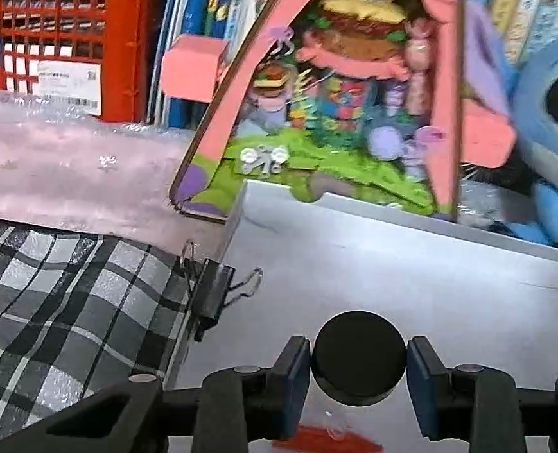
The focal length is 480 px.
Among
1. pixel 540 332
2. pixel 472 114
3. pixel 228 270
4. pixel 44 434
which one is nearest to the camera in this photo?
pixel 44 434

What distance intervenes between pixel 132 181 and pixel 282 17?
5.88 inches

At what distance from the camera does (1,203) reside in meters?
0.27

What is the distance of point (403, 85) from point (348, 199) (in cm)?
7.4

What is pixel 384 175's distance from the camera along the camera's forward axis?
0.914 ft

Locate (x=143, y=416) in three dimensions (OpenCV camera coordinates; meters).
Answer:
(-0.026, 0.034, 0.081)

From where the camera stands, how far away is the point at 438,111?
9.55 inches

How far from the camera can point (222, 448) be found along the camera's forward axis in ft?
0.23

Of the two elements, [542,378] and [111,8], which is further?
[111,8]

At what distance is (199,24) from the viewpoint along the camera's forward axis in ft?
1.09

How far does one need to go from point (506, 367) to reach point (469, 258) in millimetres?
76

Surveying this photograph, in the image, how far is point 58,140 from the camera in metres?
0.33

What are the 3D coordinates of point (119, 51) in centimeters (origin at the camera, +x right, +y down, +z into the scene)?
(-12.2, -12.8, 32.6)

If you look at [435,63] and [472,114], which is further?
[472,114]

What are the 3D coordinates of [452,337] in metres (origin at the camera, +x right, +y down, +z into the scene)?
(0.093, 0.061, 0.243)

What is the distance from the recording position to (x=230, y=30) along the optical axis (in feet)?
1.08

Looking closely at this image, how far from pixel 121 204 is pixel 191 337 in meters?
0.12

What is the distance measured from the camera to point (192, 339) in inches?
8.22

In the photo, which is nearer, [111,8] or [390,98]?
[390,98]

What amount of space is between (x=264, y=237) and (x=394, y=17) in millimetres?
143

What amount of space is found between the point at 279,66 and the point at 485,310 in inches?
7.33

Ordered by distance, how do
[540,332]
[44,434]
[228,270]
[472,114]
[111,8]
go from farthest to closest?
[111,8]
[472,114]
[540,332]
[228,270]
[44,434]

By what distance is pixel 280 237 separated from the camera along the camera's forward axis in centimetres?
28.2
